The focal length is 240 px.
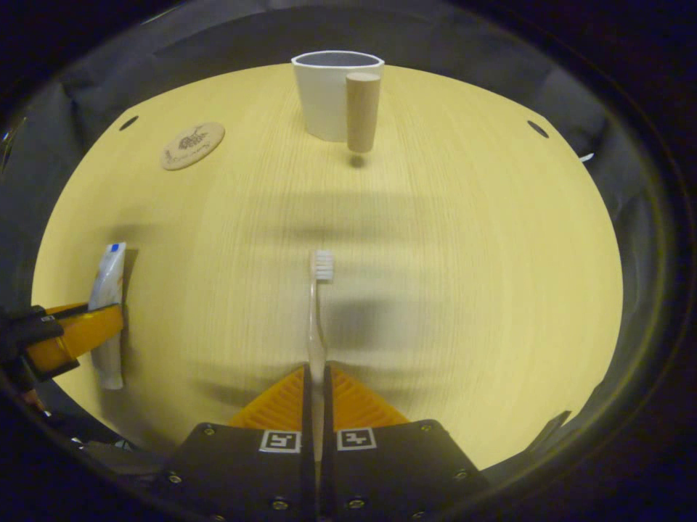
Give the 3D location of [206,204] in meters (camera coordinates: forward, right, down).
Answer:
(0.188, -0.134, -0.063)

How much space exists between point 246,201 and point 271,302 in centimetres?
10.6

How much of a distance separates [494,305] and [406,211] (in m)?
0.12

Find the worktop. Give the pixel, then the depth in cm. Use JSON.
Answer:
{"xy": [467, 276], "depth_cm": 18.0}

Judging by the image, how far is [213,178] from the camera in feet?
0.65

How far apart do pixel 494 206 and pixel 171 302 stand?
12.94 inches

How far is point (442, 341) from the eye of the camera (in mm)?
165

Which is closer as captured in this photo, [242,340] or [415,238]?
[242,340]

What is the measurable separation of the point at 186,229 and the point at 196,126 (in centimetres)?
19.3

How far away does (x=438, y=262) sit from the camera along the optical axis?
0.18 metres

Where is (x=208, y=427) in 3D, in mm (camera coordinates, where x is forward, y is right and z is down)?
(56, -52, 76)

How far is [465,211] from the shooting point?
0.20 meters

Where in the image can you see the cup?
(329,90)

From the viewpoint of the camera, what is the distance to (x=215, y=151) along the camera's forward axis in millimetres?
209

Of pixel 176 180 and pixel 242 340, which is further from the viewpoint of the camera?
pixel 176 180

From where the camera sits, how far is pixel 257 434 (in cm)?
6.0

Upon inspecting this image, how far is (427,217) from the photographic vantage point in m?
0.19

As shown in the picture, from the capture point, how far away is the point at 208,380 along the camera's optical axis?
0.14 metres

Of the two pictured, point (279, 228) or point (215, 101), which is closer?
point (279, 228)
